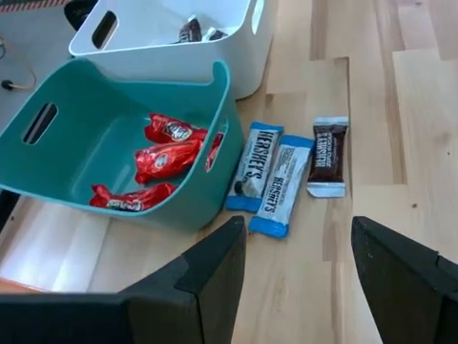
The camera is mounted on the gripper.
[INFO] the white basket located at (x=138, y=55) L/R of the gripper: left
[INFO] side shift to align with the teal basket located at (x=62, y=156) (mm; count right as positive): -226
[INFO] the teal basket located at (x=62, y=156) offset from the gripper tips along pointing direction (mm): 205
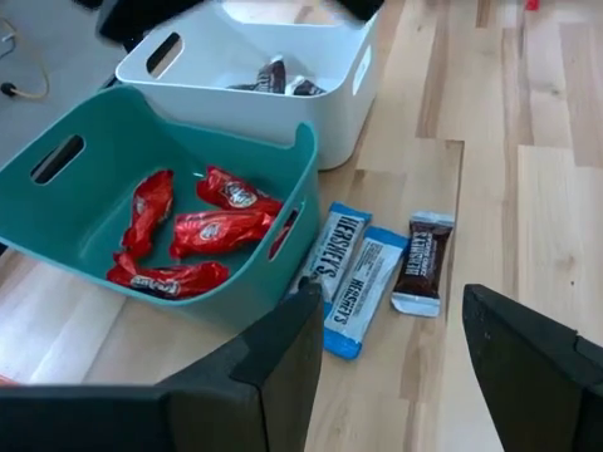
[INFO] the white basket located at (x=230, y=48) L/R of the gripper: left
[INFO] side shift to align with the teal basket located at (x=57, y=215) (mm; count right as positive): -236
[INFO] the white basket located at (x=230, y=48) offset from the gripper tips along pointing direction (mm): 355
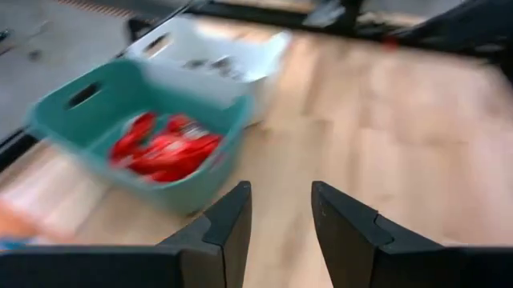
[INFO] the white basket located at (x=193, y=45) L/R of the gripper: left
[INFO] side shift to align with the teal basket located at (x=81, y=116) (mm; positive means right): -223
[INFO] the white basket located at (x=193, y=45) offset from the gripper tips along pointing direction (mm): 374
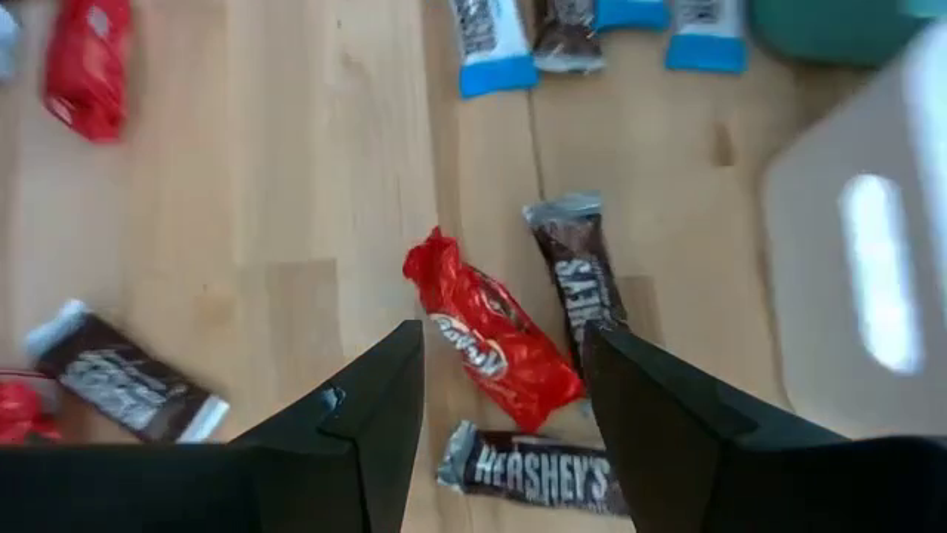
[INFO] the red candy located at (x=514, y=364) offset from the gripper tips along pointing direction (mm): 57
